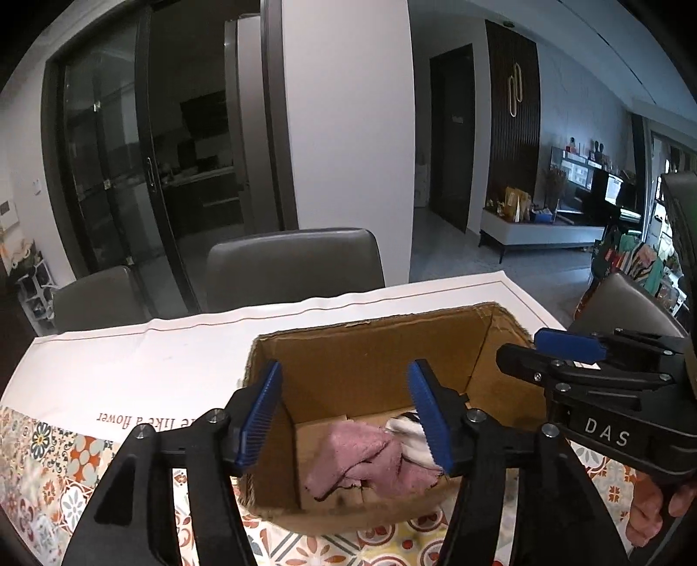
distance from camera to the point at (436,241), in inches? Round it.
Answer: approx. 96in
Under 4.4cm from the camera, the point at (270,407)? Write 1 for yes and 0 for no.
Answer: 0
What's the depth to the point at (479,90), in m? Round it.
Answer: approx. 1.65m
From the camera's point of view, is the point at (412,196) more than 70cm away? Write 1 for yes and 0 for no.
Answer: 1
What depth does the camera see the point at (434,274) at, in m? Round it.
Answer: approx. 1.95m
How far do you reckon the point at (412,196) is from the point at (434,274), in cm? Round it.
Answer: approx. 85cm
